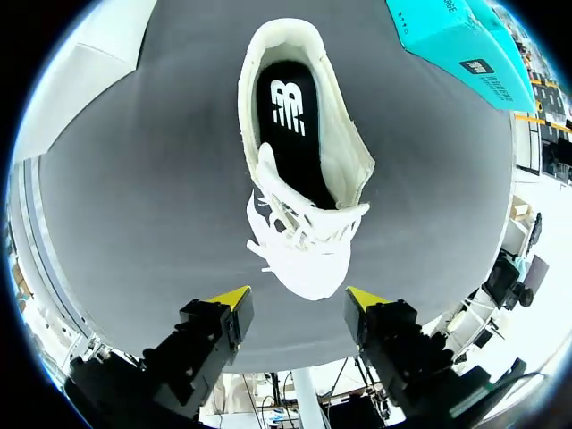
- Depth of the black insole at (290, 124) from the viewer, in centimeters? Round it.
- 16cm
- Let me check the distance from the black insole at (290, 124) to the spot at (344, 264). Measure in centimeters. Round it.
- 16cm
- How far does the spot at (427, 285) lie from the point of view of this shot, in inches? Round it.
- 14in
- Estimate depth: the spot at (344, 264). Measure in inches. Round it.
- 8in
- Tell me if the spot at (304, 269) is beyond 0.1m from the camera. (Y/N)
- Y
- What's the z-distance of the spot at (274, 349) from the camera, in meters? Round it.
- 0.33m
